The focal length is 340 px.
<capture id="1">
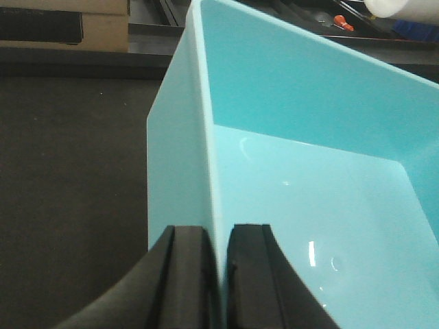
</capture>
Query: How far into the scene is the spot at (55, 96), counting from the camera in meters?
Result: It's about 0.728m away.
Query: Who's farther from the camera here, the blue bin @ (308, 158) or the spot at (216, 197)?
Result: The blue bin @ (308, 158) sits farther back.
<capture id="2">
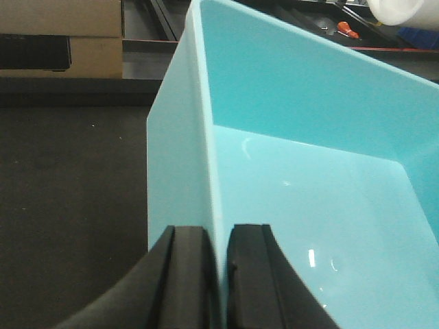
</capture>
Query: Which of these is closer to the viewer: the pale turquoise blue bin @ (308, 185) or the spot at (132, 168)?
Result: The pale turquoise blue bin @ (308, 185) is closer.
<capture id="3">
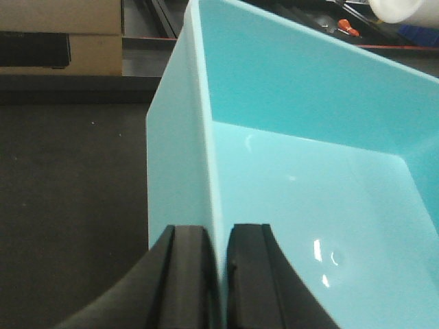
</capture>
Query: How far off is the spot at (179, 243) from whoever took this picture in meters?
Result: Looks like 0.100m.
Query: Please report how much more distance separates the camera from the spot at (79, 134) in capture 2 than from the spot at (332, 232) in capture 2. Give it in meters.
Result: That's about 0.482m.
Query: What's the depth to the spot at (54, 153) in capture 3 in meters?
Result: The depth is 0.686m.
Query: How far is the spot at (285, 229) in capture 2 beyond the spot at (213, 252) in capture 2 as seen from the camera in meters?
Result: 0.170m farther.
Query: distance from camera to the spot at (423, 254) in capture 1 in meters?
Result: About 0.309m.
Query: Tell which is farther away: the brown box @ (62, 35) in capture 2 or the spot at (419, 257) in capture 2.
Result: The brown box @ (62, 35) in capture 2, by depth.
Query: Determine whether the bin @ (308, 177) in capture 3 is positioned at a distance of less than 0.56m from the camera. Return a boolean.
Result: True
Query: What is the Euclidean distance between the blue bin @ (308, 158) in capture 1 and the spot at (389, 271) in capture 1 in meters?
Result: Looks like 0.112m.
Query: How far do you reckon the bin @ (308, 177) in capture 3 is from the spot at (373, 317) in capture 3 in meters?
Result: About 0.112m apart.
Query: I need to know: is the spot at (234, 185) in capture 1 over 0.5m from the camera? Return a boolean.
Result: False
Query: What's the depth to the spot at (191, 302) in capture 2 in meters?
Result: Maybe 0.076m.
